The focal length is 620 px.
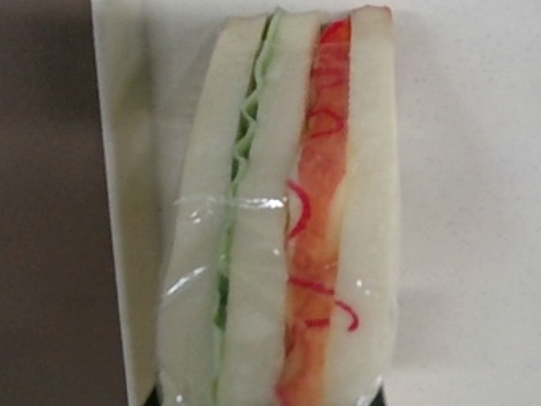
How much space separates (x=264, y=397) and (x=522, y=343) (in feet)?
0.406

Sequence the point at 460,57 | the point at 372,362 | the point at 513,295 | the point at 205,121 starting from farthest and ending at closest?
1. the point at 513,295
2. the point at 460,57
3. the point at 205,121
4. the point at 372,362

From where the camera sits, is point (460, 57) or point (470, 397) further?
point (470, 397)

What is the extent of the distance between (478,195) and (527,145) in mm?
22

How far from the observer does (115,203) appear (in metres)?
0.194

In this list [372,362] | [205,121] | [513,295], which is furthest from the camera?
[513,295]

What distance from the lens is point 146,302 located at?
207 millimetres

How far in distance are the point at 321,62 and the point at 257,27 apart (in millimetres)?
24

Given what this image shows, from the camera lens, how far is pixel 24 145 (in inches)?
7.80

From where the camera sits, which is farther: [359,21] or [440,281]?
[440,281]

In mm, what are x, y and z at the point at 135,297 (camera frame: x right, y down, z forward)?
(-42, 30, 206)

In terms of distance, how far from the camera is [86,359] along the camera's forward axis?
0.723 ft

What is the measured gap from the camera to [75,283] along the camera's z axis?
0.212 meters

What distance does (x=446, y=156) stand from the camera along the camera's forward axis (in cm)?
18.5

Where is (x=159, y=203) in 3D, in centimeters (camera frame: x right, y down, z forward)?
(-3.4, 0.0, 19.9)

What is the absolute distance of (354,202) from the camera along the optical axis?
130 mm

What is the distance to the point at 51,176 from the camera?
0.658 feet

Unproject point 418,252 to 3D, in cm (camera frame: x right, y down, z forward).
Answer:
(4.8, 1.6, 19.6)

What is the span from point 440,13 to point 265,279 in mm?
98

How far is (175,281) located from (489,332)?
122mm

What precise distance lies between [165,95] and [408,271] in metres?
0.094

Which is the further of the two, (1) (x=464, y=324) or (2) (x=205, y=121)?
(1) (x=464, y=324)

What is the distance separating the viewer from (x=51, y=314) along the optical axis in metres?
0.216
